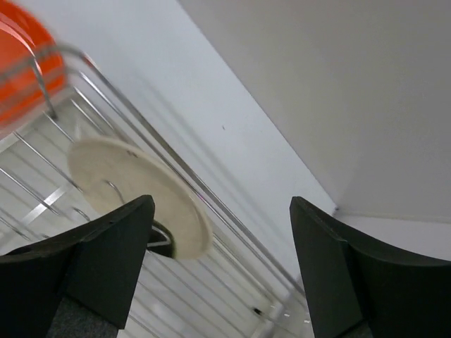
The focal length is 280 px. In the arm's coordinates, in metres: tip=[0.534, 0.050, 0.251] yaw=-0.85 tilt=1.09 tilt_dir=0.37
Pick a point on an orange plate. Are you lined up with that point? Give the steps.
Orange plate: pixel (22, 34)
Going straight down, the gripper lands at: (176, 201)
Gap right in the image ≈ -0.117 m
Gap up in the image ≈ 0.176 m
Image right, in the arm's axes = (cos(yaw), sin(yaw)) = (cos(-0.85), sin(-0.85)) = (0.660, -0.751)
Image up, in the arm's axes = (-sin(yaw), cos(yaw)) = (0.751, 0.660)
Move = gap right * image right + gap up * image up = -0.117 * (0.660, -0.751) + 0.176 * (0.751, 0.660) = (0.055, 0.204) m
Goal = tip + move = (0.534, 0.050) + (0.055, 0.204) = (0.589, 0.254) m
Length of the move = sqrt(0.055^2 + 0.204^2) = 0.211 m
Lined up (within 0.02 m)? 0.211 >= 0.02, so no
